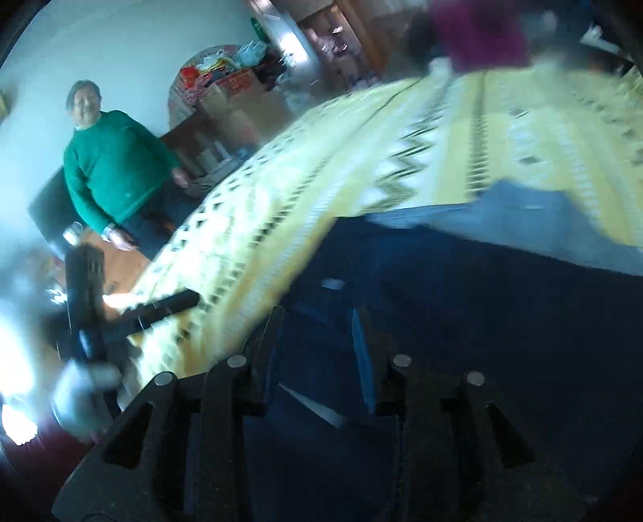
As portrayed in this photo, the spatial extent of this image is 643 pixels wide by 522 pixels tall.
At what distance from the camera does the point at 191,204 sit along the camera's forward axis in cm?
94.6

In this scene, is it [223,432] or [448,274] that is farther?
[448,274]

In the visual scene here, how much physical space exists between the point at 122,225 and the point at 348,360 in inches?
40.74

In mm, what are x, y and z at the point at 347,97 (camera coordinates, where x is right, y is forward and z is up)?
(126, 945, 738)

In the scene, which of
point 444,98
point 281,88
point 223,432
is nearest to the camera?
point 223,432

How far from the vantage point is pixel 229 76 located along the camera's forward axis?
1.239 m

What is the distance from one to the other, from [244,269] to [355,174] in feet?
0.828

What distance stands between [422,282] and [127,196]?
3.420 feet

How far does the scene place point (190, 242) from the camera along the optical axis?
1.842 feet

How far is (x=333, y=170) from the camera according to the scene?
1.567 ft

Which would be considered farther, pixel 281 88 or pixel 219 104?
pixel 281 88

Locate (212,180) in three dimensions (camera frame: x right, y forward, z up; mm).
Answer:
(-652, 1365, 487)

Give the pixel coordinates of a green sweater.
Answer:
(112, 168)

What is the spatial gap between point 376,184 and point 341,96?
912 mm

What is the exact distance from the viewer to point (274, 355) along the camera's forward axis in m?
0.087

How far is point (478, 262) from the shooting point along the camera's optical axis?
190mm

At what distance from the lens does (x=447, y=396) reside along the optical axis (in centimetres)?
6.0

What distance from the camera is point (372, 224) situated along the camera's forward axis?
287 millimetres
